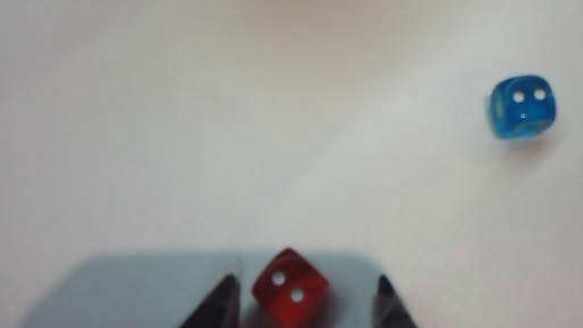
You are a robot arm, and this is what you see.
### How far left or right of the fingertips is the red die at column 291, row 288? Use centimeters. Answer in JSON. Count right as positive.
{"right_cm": -0.3}

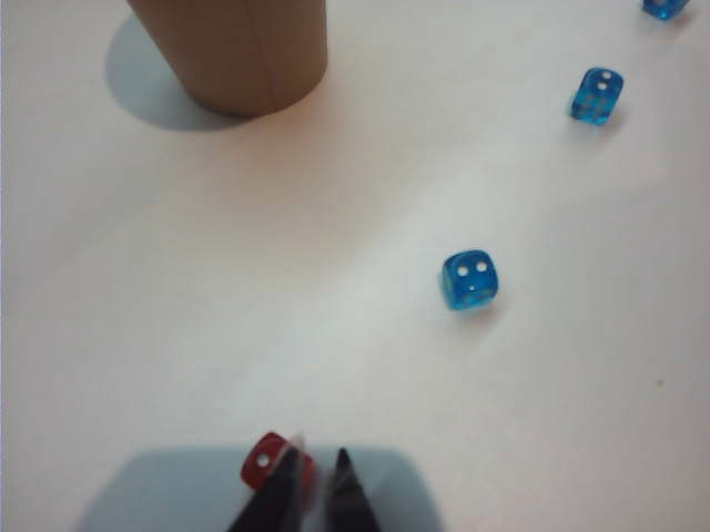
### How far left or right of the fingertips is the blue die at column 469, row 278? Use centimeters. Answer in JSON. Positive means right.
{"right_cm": 3.5}

